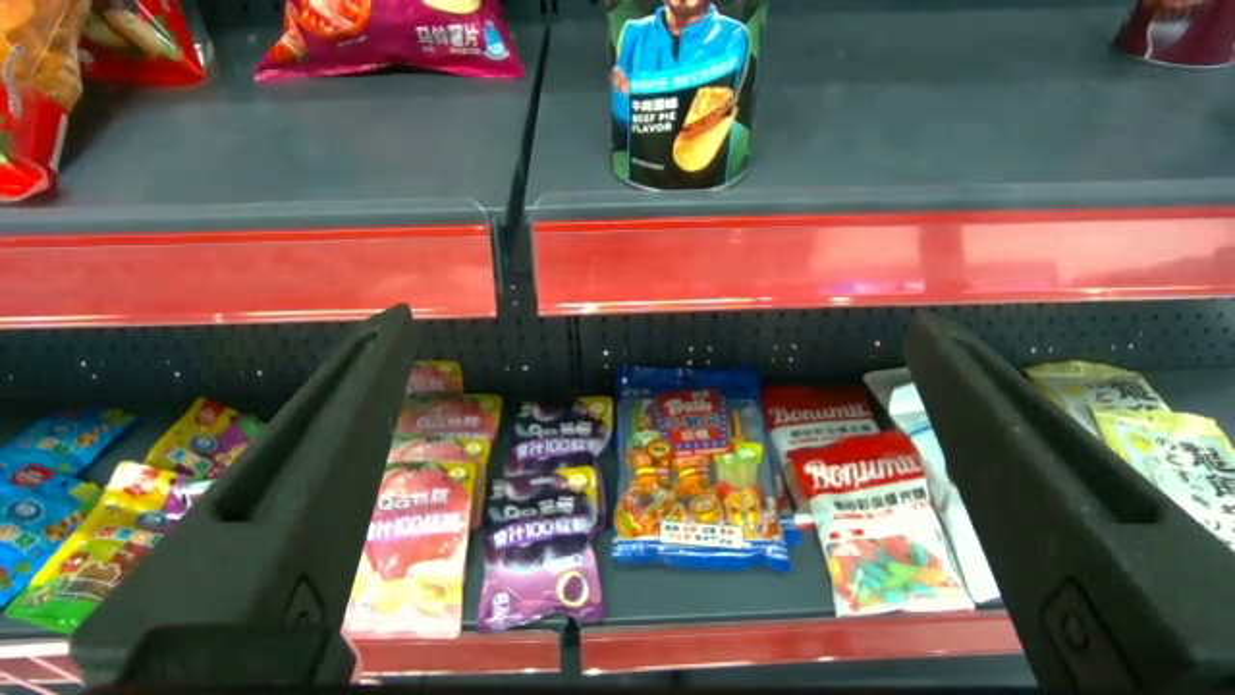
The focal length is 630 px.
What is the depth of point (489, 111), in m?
0.349
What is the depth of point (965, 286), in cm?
27.1
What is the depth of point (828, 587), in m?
0.562
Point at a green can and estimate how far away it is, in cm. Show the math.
Position in the image: (687, 97)
Opposite edges: (610, 95), (753, 95)
Span in pixels = 753 - 610 = 143 px
Physical span ≈ 5.8 cm
Depth = focal length * physical span / span in pixels = 630 * 5.8 / 143 = 25.6 cm
